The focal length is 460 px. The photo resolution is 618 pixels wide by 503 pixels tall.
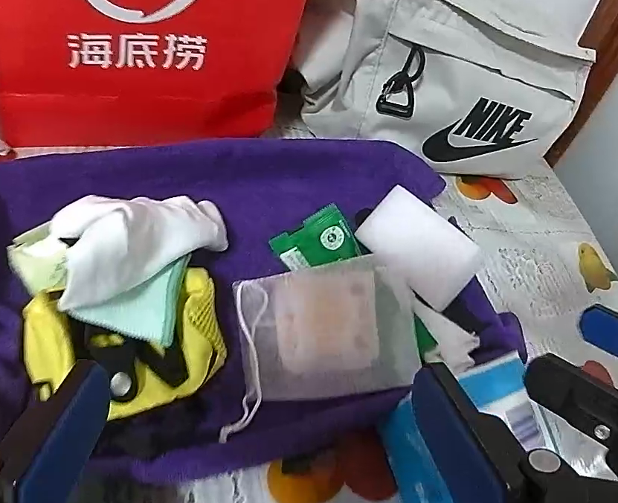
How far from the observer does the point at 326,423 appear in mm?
221

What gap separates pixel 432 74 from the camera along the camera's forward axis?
1.163 ft

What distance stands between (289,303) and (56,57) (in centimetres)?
23.0

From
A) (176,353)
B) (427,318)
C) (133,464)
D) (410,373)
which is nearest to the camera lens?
(133,464)

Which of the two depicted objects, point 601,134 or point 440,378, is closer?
point 440,378

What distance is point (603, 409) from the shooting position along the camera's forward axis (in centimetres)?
12.2

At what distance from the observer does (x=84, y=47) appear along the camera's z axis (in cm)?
25.9

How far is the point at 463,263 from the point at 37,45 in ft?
1.05

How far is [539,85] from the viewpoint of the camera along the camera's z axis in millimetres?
400

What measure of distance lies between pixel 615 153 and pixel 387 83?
1.483 ft

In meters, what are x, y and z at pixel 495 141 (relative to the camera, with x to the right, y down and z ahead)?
(0.185, -0.107, 0.414)

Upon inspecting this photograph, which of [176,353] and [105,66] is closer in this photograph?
[176,353]

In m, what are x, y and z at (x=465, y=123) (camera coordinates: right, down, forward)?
(0.143, -0.114, 0.386)

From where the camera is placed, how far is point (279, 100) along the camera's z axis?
439mm

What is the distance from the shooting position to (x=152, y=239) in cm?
22.0

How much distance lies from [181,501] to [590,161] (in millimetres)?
703

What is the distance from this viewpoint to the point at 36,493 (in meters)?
0.06

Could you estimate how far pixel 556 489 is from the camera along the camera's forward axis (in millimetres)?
66

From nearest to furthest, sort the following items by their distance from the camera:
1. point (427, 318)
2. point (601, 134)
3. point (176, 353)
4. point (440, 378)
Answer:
point (440, 378) → point (176, 353) → point (427, 318) → point (601, 134)

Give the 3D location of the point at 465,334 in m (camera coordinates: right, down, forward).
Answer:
(0.102, 0.053, 0.282)

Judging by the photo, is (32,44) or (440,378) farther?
(32,44)

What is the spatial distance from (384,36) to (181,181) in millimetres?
199

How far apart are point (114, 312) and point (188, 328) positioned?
0.04 meters
